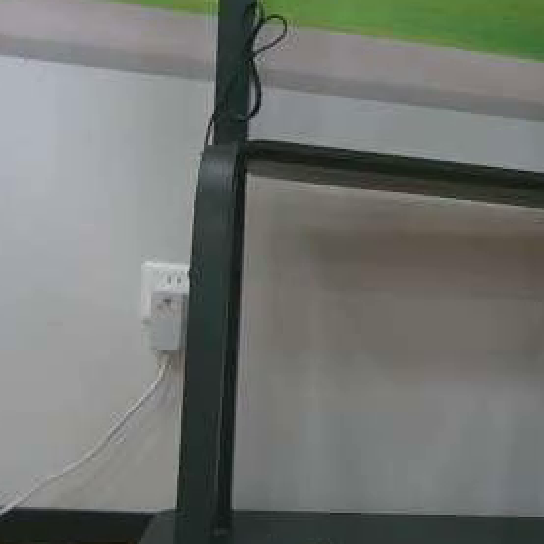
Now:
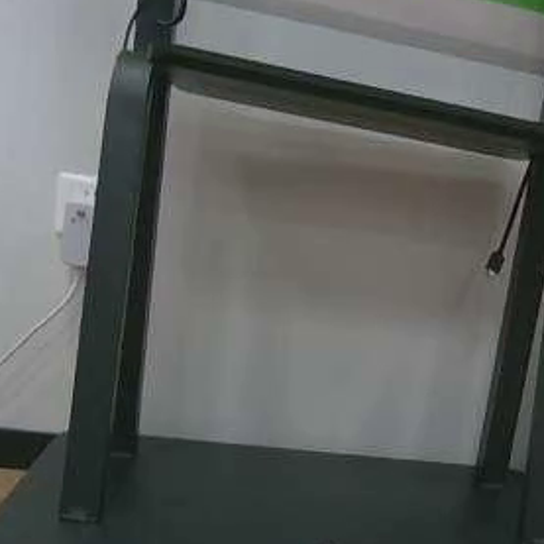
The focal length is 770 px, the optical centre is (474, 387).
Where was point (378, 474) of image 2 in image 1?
[467, 533]
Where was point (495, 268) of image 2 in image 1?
out of view
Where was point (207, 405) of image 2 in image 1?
[294, 475]
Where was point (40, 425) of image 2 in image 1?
[140, 505]
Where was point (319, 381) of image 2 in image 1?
[401, 444]
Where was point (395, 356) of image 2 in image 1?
[474, 413]
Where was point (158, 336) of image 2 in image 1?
[244, 412]
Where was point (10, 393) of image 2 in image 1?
[109, 477]
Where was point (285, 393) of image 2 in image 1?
[369, 458]
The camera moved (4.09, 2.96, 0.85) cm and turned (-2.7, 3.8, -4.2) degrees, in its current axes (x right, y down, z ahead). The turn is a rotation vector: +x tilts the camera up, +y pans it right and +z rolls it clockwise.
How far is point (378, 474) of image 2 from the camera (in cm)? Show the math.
In image 1: (467, 533)
Lens distortion: small
Corrected for the turn = (467, 533) rotated by (2.7, -3.8, 4.2) degrees = (407, 493)
Disparity in x = 407 − 378 = 29 px
Pixels from centre = 407 − 474 = -67 px
Depth = (focal length × move right − pixels from centre × move ahead) / disparity = (770 × 4.09 − (-67) × 0.85) / 29 = (3149.3 − (-56.95)) / 29 = 3206.25 / 29 = 110.6 cm
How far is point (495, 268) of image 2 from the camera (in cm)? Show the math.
In image 1: out of view, so can't triangulate
Depth by eye ≈ 104.7 cm
